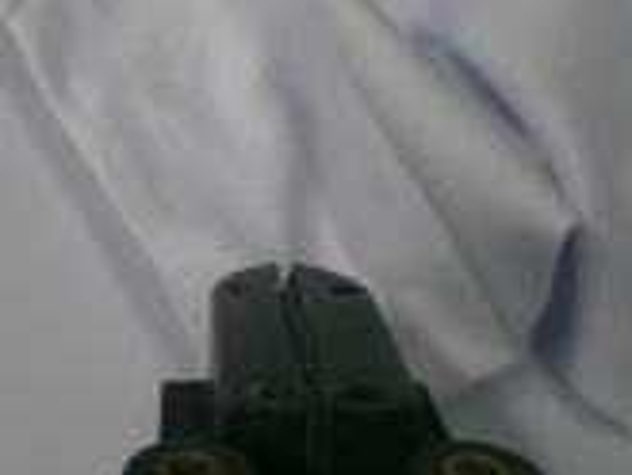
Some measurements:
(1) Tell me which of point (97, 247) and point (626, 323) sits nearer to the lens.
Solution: Point (626, 323)
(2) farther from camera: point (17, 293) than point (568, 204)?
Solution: Yes
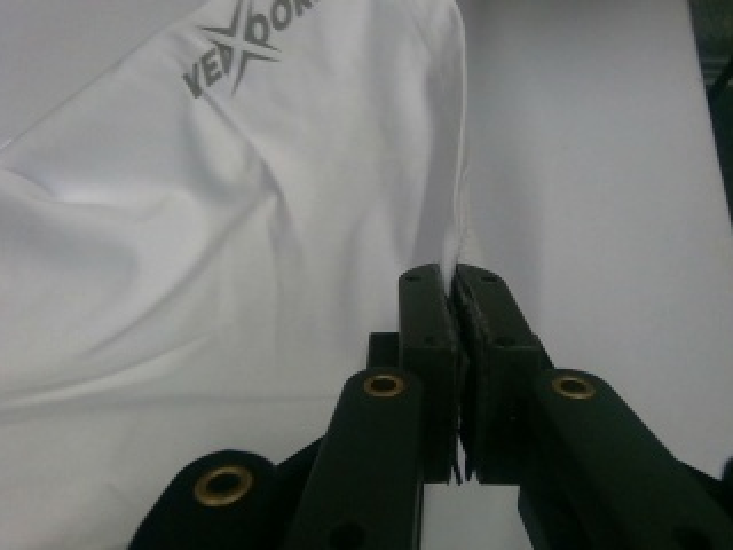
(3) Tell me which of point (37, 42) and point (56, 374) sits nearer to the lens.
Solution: Point (56, 374)
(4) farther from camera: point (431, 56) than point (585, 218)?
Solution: Yes
